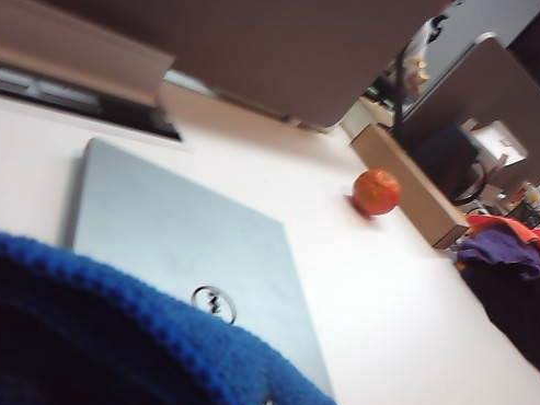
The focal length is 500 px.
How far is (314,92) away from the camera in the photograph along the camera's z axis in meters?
0.86

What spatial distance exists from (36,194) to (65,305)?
1.107ft

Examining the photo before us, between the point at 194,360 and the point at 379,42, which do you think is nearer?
the point at 194,360

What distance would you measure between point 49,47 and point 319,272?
38.3cm

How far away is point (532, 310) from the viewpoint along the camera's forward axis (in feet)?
2.83

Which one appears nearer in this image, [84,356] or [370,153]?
[84,356]

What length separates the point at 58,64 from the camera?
0.56 m

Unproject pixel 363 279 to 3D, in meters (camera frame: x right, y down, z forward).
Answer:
(0.121, 0.101, 0.641)

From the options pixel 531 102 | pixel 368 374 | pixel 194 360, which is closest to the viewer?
pixel 194 360

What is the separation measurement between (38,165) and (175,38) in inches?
11.76

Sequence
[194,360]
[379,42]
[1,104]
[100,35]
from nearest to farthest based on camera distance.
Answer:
[194,360], [1,104], [100,35], [379,42]

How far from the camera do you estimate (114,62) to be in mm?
591

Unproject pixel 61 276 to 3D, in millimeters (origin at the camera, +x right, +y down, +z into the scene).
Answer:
(-35, 13, 87)

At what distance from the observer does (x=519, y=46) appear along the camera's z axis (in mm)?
1532

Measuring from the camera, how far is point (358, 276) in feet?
2.11

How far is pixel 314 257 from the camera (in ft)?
1.97

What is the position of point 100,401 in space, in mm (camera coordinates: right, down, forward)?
(-34, 41, 103)

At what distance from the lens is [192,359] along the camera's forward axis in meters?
0.09

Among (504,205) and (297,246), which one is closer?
(297,246)

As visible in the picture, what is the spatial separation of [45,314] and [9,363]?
0.02m

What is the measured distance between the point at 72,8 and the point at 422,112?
0.78 meters

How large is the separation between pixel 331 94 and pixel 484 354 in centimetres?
49.6

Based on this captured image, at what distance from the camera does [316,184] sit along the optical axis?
0.78 m
